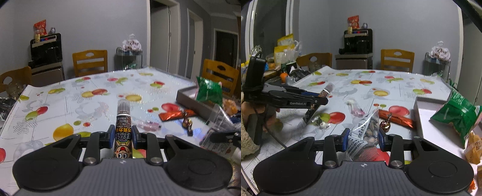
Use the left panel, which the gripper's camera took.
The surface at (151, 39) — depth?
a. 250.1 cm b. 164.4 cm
a. 250.1 cm
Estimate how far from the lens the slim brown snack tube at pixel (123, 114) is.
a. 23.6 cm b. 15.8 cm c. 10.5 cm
b. 15.8 cm
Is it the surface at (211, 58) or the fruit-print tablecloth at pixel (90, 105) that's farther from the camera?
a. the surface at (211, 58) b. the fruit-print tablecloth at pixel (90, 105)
a. the surface at (211, 58)
